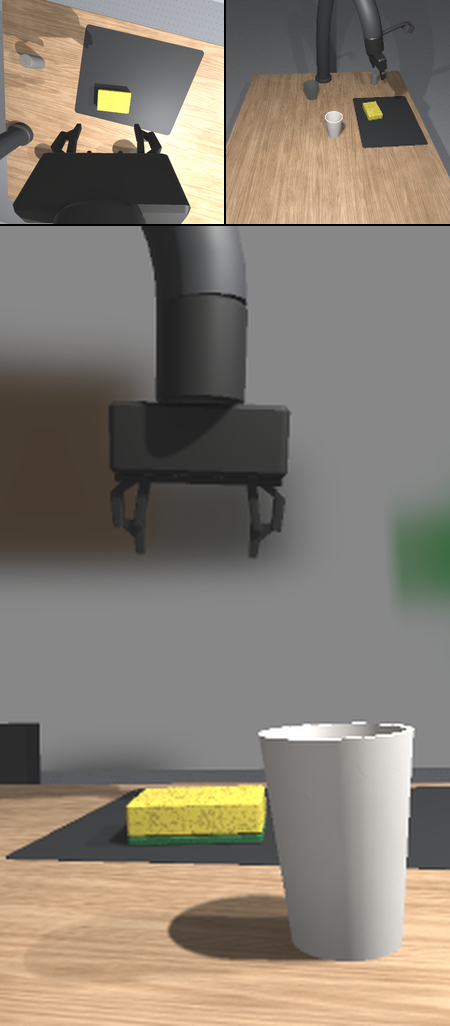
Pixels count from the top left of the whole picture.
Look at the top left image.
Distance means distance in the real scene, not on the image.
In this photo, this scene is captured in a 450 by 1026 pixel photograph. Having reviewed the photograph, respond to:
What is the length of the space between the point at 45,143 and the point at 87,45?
1.269 ft

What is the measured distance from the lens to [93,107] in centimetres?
41.3

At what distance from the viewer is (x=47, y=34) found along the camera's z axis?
359 millimetres

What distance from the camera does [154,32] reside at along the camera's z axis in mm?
332

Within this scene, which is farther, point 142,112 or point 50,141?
point 50,141

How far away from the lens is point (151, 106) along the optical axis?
1.289 ft

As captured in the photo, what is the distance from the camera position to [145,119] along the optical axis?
1.338 feet

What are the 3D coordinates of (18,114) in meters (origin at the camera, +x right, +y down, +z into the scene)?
(-0.343, 0.008, 0.449)

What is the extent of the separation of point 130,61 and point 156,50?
0.078m

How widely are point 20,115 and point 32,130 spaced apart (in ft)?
0.225

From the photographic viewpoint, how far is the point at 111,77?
14.87 inches

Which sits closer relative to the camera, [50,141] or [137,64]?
[137,64]

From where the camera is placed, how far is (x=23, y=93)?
422 mm

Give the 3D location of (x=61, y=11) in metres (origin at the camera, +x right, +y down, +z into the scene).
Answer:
(-0.140, -0.277, 0.339)

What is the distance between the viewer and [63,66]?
0.383 m

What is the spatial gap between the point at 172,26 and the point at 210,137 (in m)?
0.831
